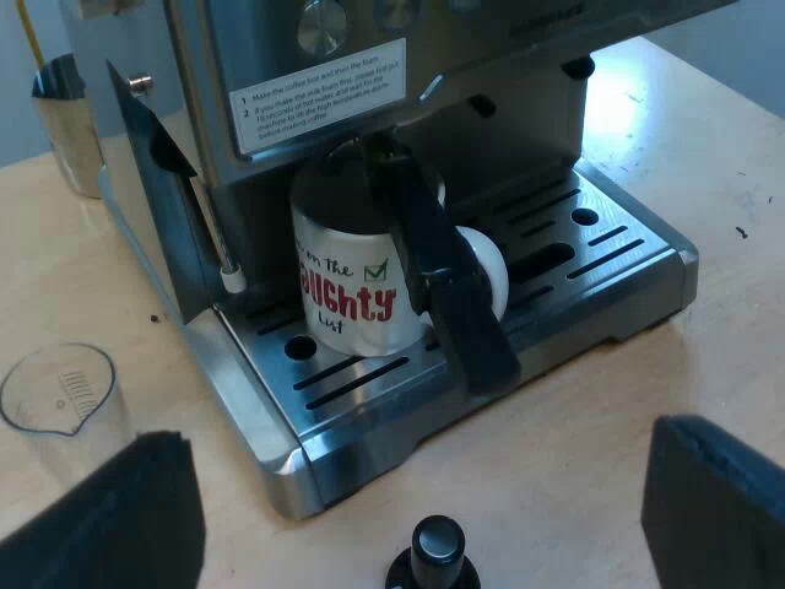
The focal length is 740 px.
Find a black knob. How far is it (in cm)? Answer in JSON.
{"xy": [436, 552], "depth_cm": 33.7}
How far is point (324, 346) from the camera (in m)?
0.428
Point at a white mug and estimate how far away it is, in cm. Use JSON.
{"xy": [351, 296], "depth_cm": 38.6}
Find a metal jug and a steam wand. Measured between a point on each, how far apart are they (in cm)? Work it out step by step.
Metal jug: at (69, 122), depth ≈ 54.8 cm
Steam wand: at (215, 232), depth ≈ 39.5 cm
Difference across the image ≈ 17.4 cm
Depth difference = 54.8 - 39.5 = 15.3 cm
Total distance = √(difference across the image² + depth difference²) = √(17.4² + 15.3²) = 23.2 cm
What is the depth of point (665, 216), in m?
0.600
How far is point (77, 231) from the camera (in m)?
0.576
